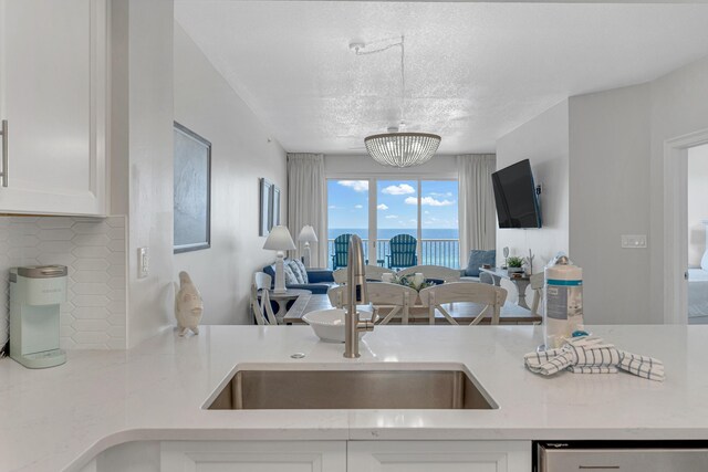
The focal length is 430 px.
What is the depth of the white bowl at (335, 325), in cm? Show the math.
Edges: (306, 323), (373, 323)
True size: about 23.3 cm
Size in the image = 373 - 306 = 67 px
Depth = focal length * true size / size in the image = 430 * 23.3 / 67 = 149.5 cm
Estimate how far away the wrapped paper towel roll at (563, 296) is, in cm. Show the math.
Edges: (561, 255), (561, 345)
True size: about 26.5 cm
Size in the image = 345 - 255 = 90 px
Depth = focal length * true size / size in the image = 430 * 26.5 / 90 = 126.6 cm
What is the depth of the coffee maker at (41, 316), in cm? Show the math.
Edges: (38, 265), (38, 369)
True size: about 29.6 cm
Size in the image = 369 - 265 = 104 px
Depth = focal length * true size / size in the image = 430 * 29.6 / 104 = 122.4 cm
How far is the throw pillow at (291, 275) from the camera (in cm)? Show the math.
Edges: (285, 261), (297, 284)
True size: about 31.1 cm
Size in the image = sqrt((297 - 285)^2 + (284 - 261)^2) = 26 px
Depth = focal length * true size / size in the image = 430 * 31.1 / 26 = 514.3 cm
